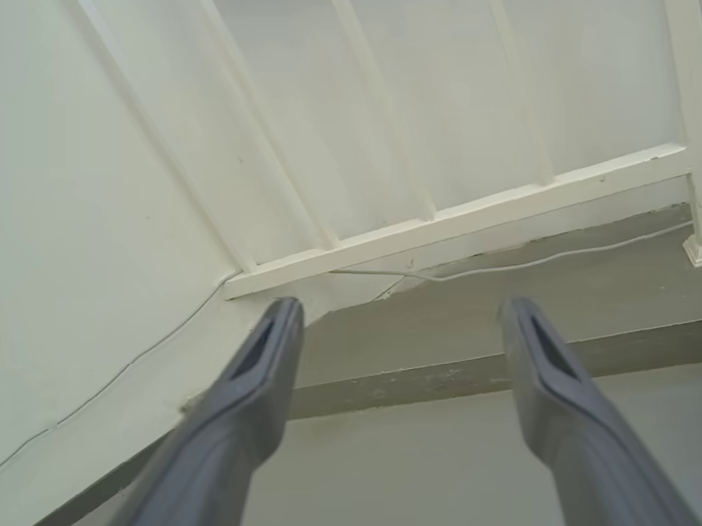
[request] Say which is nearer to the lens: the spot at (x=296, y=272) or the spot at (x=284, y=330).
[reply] the spot at (x=284, y=330)
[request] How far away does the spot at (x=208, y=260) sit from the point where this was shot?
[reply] 38.5in
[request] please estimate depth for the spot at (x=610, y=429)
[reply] 2.8in
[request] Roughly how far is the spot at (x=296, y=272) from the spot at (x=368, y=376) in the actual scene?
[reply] 9.3in
